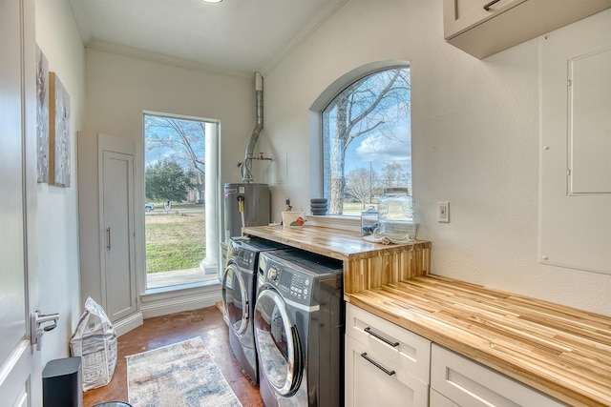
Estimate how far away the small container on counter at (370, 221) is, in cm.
197.4
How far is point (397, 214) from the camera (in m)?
1.92
